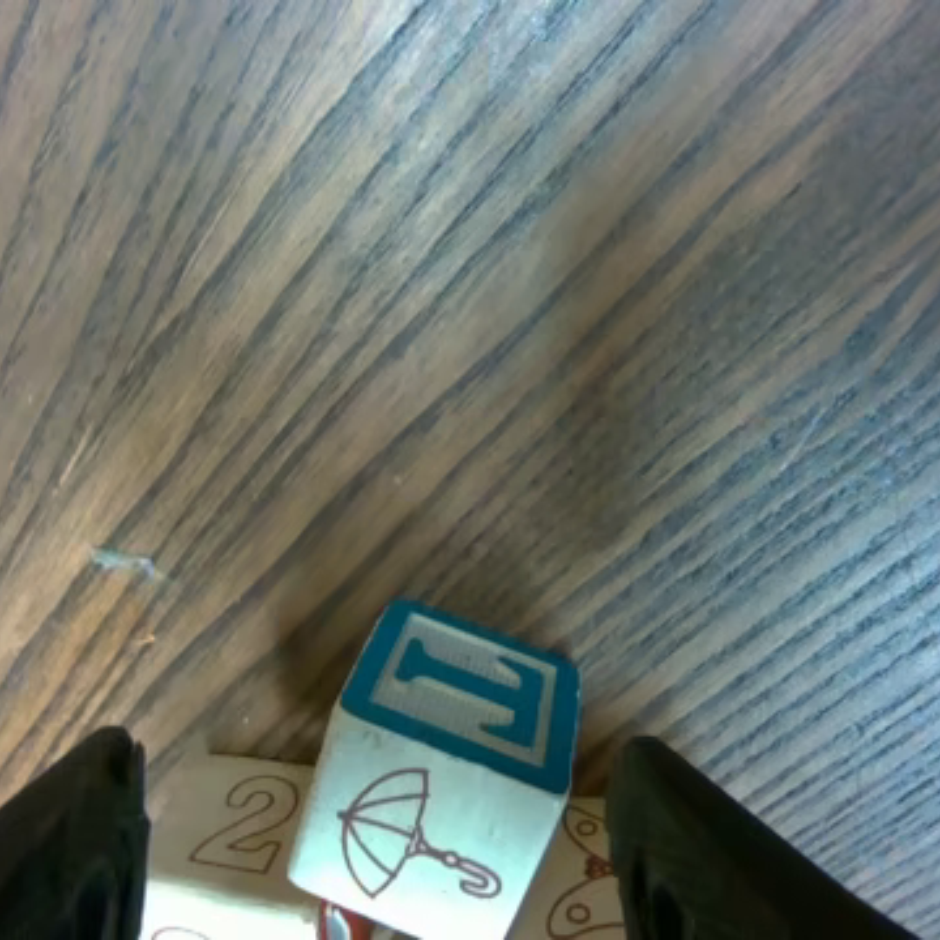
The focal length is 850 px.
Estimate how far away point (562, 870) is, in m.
0.118
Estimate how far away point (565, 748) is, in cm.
10.6
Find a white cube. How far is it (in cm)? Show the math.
Pixel: (437, 800)
Edge pixels: (327, 736), (554, 821)
Size in pixels = sqrt((554 - 327)^2 + (821 - 736)^2) = 242 px
True size ≈ 2.9 cm
Depth = focal length * true size / size in pixels = 850 * 2.9 / 242 = 10.2 cm
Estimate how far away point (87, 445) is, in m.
0.134
